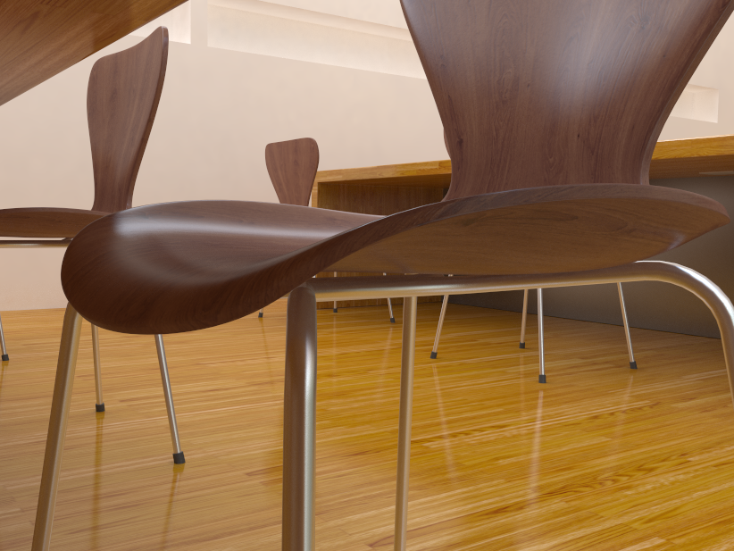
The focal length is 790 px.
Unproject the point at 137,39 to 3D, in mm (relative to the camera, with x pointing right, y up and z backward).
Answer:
(-1031, 1056, -3547)

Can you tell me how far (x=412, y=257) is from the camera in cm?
34

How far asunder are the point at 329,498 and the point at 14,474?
0.48 m

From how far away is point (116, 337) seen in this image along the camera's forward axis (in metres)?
2.59

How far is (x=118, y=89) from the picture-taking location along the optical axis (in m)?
1.41

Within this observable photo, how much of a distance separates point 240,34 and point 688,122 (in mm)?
3655

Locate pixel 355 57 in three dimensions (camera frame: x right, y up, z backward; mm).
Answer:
(-64, 1236, -4497)

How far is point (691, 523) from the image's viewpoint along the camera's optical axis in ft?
3.34

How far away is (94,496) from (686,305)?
2320mm

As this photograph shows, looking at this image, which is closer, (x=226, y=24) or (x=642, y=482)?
(x=642, y=482)

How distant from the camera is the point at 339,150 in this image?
4211 millimetres

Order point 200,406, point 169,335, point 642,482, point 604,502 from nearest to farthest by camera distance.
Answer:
1. point 604,502
2. point 642,482
3. point 200,406
4. point 169,335

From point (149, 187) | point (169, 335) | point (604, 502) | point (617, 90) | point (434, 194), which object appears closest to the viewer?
point (617, 90)

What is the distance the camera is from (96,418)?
4.99ft

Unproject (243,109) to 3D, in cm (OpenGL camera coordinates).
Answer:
(-60, 81, -387)

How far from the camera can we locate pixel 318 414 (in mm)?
1574

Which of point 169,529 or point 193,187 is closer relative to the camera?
point 169,529

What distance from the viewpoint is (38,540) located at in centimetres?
56

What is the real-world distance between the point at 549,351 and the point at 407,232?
220 centimetres

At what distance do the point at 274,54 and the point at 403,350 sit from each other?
12.2 feet

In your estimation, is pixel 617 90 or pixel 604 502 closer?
pixel 617 90

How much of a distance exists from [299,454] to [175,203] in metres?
0.37

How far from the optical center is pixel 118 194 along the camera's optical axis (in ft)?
4.35
